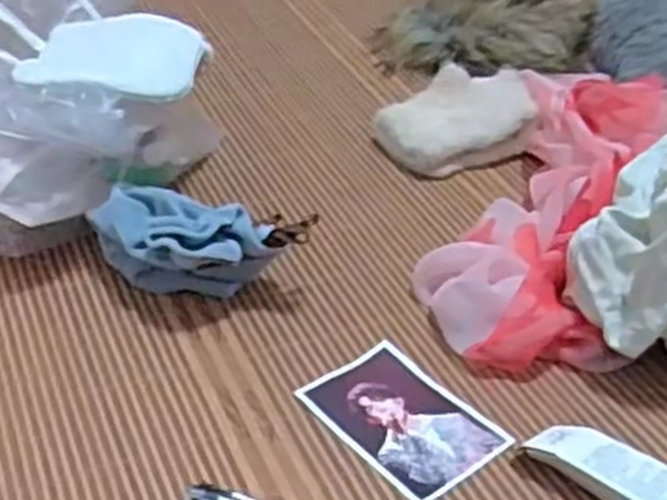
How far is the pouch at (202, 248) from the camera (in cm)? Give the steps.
Edges: (98, 206), (304, 243)
Real span ~ 13.3 cm
Span in the image = sqrt((304 - 98)**2 + (243 - 206)**2) = 209 px
Focal length ~ 910 px
Depth = focal length * real span / span in the image = 910 * 13.3 / 209 = 57.9 cm
